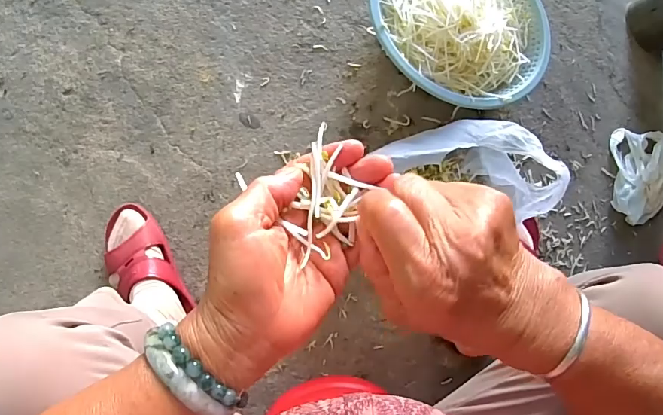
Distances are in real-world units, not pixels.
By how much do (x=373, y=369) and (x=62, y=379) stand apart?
0.53 metres

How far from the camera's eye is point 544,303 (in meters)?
0.24

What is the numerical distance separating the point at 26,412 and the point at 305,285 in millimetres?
203

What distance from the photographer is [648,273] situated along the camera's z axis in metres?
0.34

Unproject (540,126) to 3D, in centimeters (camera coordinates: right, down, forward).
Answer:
(37.5, -14.8, 75.8)

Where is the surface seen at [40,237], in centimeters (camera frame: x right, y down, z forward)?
(-49.5, 4.3, 68.1)

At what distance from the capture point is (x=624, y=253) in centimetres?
76.9

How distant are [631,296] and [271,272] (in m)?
0.30

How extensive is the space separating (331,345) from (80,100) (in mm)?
581

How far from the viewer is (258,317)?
24.0 cm

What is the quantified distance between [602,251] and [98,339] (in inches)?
32.84

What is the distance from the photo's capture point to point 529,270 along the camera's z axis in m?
0.24

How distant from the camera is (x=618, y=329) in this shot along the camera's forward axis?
9.45 inches

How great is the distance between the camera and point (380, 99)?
725 millimetres

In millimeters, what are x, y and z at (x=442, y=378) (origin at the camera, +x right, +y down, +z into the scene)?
(194, 276, 720)

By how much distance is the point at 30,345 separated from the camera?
256mm

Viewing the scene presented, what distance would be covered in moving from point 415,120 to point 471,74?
4.93 inches

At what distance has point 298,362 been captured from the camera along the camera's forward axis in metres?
0.70
